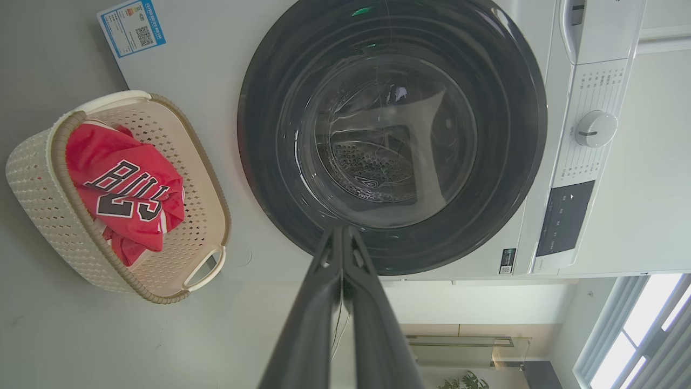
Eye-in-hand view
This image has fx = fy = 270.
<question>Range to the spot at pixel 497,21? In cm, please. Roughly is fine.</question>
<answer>It's 27 centimetres away.</answer>
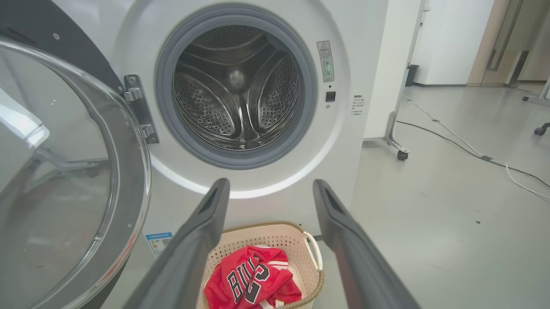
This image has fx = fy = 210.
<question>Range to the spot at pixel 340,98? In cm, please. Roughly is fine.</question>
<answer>It's 45 centimetres away.</answer>
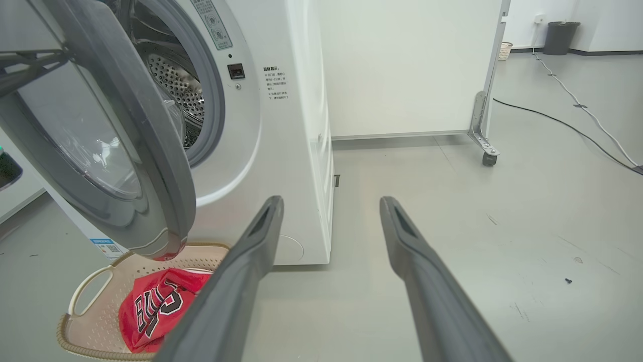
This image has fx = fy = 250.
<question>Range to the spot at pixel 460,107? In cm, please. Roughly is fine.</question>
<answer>It's 88 centimetres away.</answer>
